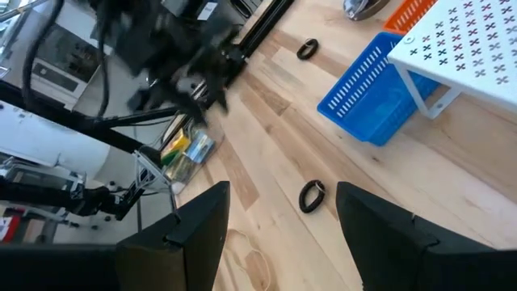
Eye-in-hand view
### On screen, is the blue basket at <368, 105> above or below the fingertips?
above

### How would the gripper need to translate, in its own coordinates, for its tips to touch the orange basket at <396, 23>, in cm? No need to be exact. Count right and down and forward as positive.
+20, -9, +35

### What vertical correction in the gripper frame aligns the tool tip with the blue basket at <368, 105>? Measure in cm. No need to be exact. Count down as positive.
+3

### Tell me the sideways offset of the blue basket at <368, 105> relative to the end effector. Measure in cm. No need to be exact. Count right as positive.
+17

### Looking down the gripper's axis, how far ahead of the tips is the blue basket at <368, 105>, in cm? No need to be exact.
33

